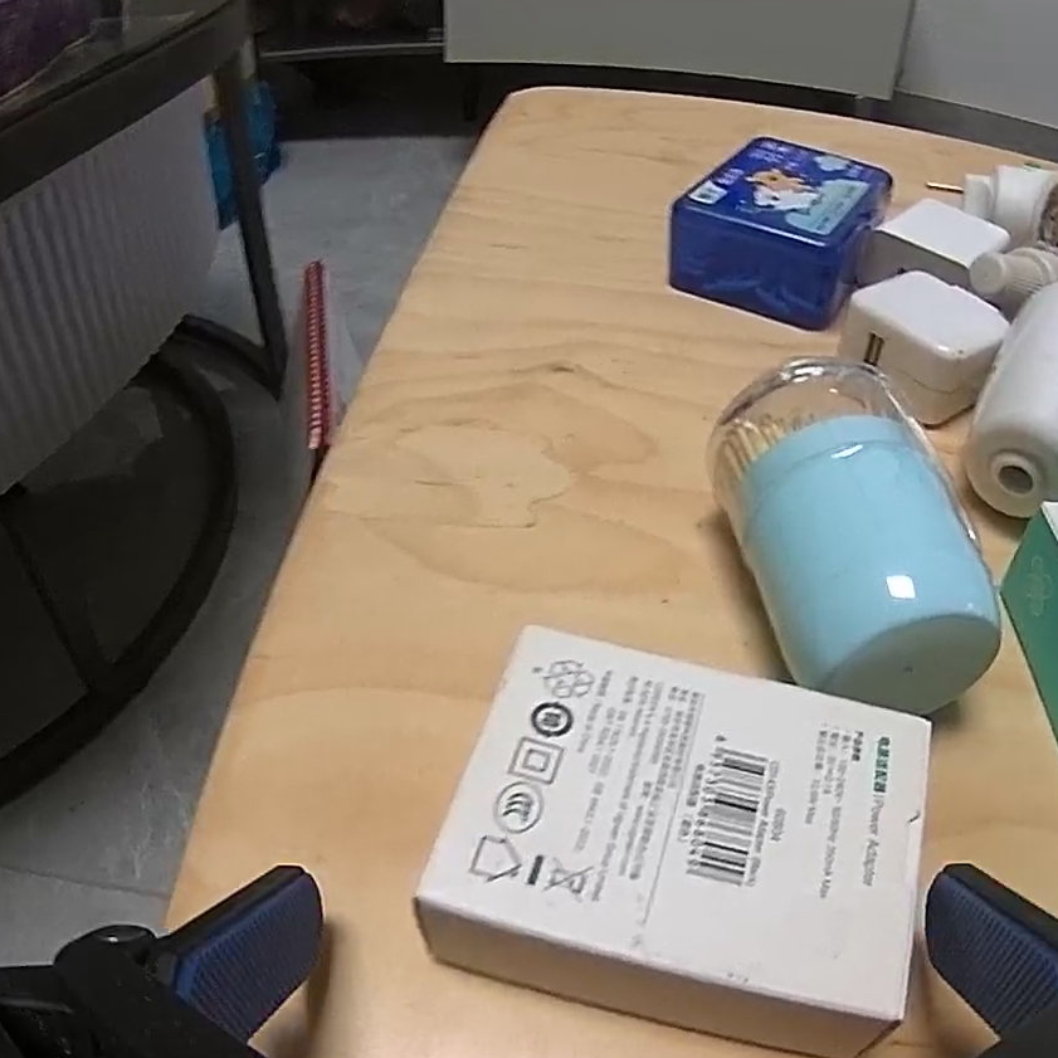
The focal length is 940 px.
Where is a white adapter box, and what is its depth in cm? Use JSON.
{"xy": [682, 833], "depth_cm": 14.5}
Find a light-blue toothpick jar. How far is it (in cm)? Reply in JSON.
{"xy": [852, 544], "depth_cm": 16.8}
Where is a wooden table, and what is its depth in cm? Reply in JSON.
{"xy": [443, 456], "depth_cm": 23.5}
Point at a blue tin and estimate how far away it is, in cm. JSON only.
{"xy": [776, 223], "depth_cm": 27.0}
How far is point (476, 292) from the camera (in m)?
0.288
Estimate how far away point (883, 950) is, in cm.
13.4
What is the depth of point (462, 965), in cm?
15.1
